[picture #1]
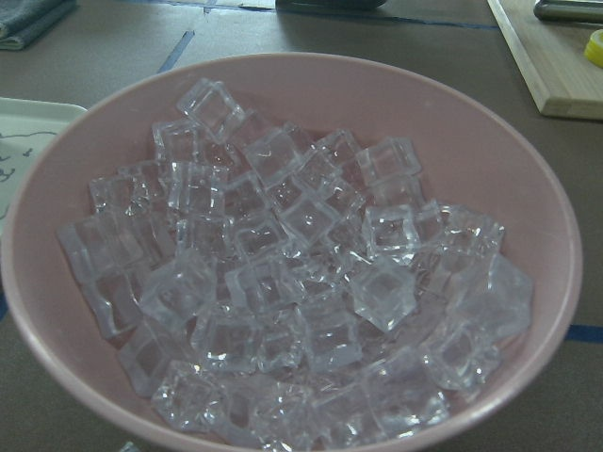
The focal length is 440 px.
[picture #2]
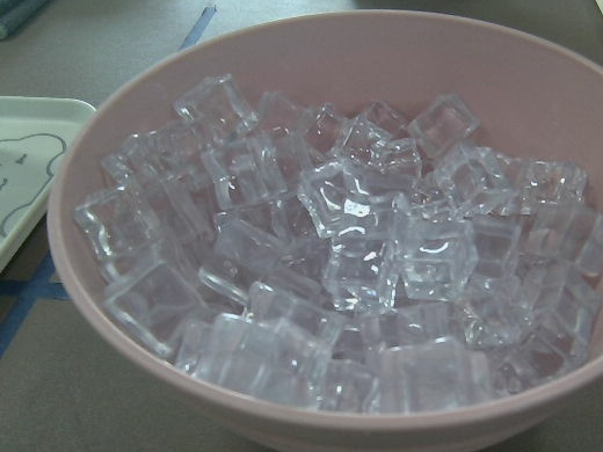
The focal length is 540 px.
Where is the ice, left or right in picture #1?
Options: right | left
left
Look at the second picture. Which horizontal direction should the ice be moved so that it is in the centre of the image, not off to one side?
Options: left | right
left
